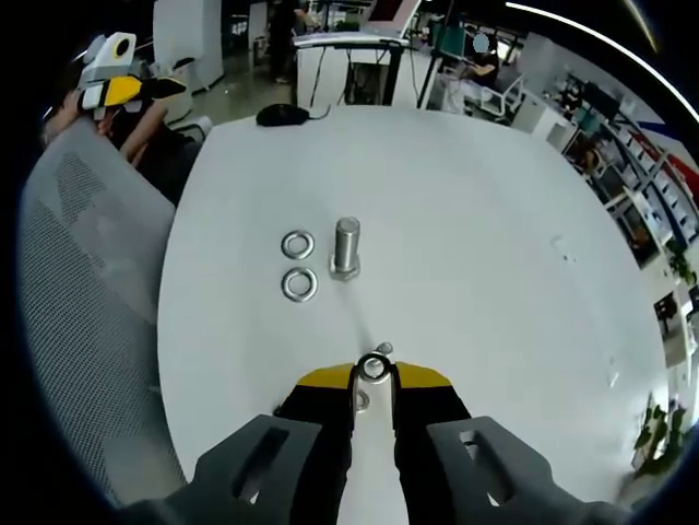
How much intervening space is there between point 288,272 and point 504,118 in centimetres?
369.4

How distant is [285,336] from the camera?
19.1 cm

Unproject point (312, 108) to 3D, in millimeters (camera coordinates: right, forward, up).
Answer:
(-116, 434, 348)

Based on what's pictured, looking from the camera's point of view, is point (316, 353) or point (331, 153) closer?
point (316, 353)

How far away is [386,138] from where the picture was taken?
38.3cm

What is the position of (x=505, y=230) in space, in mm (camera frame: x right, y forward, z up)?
(212, 297, 47)

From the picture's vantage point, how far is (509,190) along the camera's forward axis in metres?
0.359

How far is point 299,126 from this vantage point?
15.04 inches

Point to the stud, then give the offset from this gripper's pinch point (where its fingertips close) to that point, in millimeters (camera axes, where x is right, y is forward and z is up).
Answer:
(346, 247), offset (-25, 62, 67)

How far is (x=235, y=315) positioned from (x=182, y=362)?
0.263 feet

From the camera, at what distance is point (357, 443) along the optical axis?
149 millimetres

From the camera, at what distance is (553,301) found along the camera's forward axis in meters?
0.243

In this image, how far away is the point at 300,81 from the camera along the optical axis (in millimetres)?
1502

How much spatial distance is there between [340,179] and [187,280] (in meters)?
0.235

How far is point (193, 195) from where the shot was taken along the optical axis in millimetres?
267

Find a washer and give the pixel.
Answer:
(375,368)

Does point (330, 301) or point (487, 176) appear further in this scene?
point (487, 176)

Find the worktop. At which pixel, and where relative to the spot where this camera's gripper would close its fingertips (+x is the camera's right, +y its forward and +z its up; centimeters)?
(492, 219), offset (18.1, 17.7, 11.8)

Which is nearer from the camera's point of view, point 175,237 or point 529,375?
point 529,375

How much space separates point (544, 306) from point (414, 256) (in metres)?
0.200
